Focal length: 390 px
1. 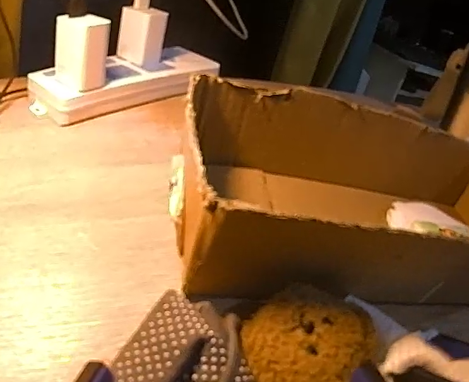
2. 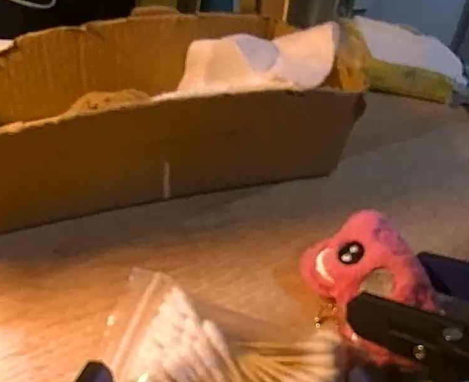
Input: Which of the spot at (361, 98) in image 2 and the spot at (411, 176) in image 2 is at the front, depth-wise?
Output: spot at (361, 98) in image 2
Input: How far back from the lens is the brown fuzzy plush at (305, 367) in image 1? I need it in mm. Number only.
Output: 135
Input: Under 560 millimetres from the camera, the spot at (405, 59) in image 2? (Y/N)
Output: Y.
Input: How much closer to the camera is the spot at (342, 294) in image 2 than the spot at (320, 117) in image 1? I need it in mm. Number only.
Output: 108
